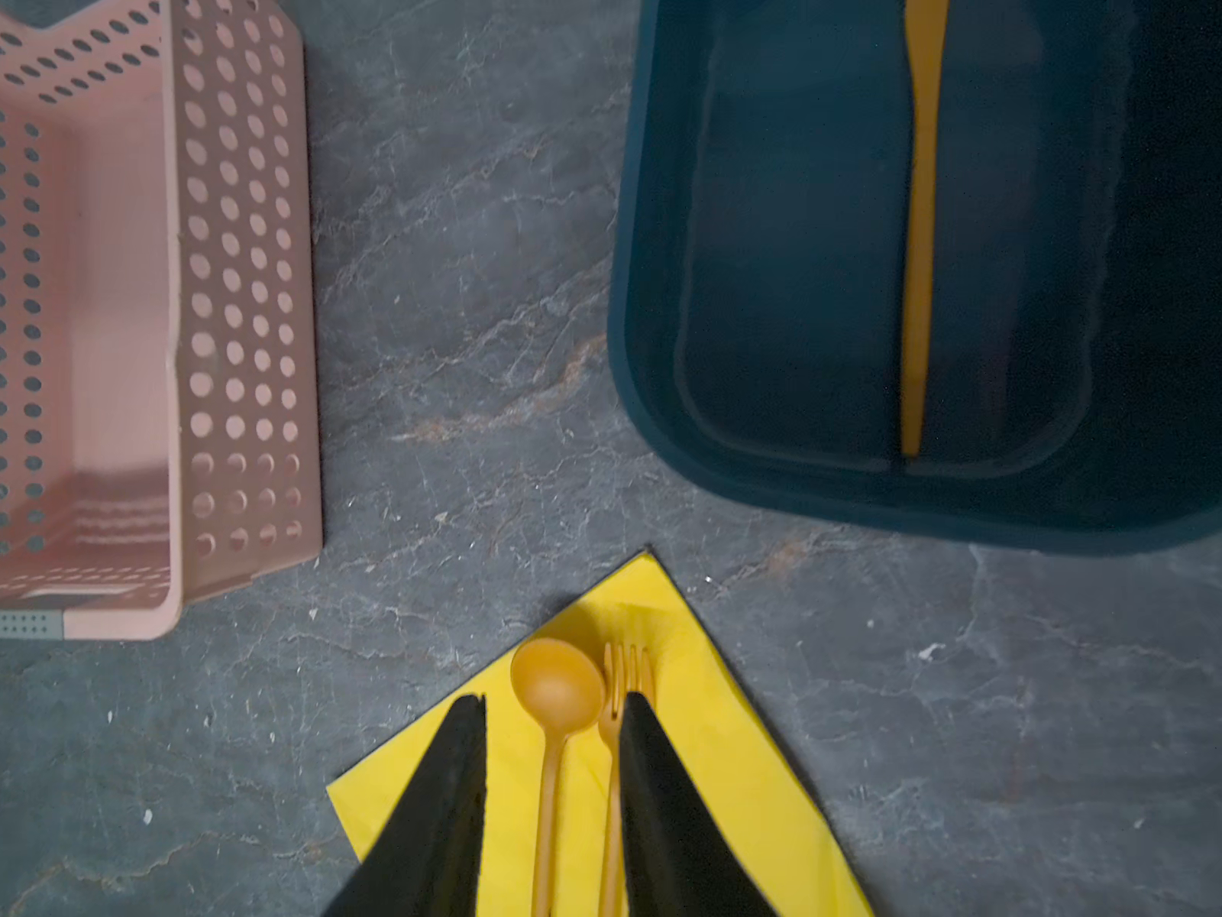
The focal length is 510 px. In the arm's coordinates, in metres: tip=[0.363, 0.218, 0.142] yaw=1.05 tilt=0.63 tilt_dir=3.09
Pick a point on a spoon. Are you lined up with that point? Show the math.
Spoon: at (557, 679)
Going straight down, the gripper lands at: (643, 595)
Gap right in the image: about -0.033 m
Gap up in the image: about -0.031 m
Image right, in the arm's axes = (cos(yaw), sin(yaw)) = (cos(1.05), sin(1.05)) = (0.498, 0.867)
Image up, in the arm's axes = (-sin(yaw), cos(yaw)) = (-0.867, 0.498)
Move = gap right * image right + gap up * image up = -0.033 * (0.498, 0.867) + (-0.031) * (-0.867, 0.498) = (0.010, -0.044) m
Target = tip + move = (0.363, 0.218) + (0.010, -0.044) = (0.373, 0.174) m
Length of the move = sqrt(0.010^2 + (-0.044)^2) = 0.045 m
Lined up (within 0.02 m)? 0.045 >= 0.02, so no
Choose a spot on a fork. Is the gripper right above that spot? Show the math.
Fork: at (628, 663)
Going straight down, the gripper lands at: (643, 595)
Gap right in the image: about -0.005 m
Gap up in the image: about -0.025 m
Image right, in the arm's axes = (cos(yaw), sin(yaw)) = (cos(1.05), sin(1.05)) = (0.498, 0.867)
Image up, in the arm's axes = (-sin(yaw), cos(yaw)) = (-0.867, 0.498)
Move = gap right * image right + gap up * image up = -0.005 * (0.498, 0.867) + (-0.025) * (-0.867, 0.498) = (0.019, -0.017) m
Target = tip + move = (0.363, 0.218) + (0.019, -0.017) = (0.382, 0.201) m
Length of the move = sqrt(0.019^2 + (-0.017)^2) = 0.025 m
Lined up (within 0.02 m)? 0.025 >= 0.02, so no
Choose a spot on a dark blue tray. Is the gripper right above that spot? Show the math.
Dark blue tray: at (1112, 387)
Going straight down, the gripper lands at: (643, 595)
Gap right in the image: about 0.151 m
Gap up in the image: about 0.070 m
Image right, in the arm's axes = (cos(yaw), sin(yaw)) = (cos(1.05), sin(1.05)) = (0.498, 0.867)
Image up, in the arm's axes = (-sin(yaw), cos(yaw)) = (-0.867, 0.498)
Move = gap right * image right + gap up * image up = 0.151 * (0.498, 0.867) + 0.070 * (-0.867, 0.498) = (0.015, 0.166) m
Target = tip + move = (0.363, 0.218) + (0.015, 0.166) = (0.378, 0.384) m
Length of the move = sqrt(0.015^2 + 0.166^2) = 0.167 m
Lined up (within 0.02 m)? 0.167 >= 0.02, so no
